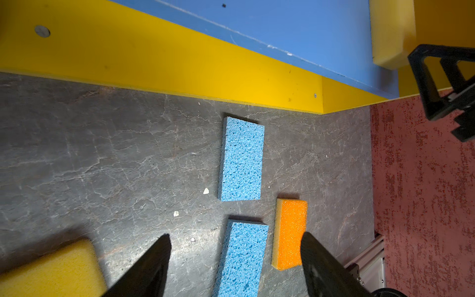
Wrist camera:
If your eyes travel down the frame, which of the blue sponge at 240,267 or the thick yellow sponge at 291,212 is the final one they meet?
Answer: the blue sponge
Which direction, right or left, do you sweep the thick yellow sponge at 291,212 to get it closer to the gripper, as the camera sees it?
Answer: left
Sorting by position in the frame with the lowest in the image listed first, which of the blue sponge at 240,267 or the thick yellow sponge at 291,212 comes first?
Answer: the blue sponge
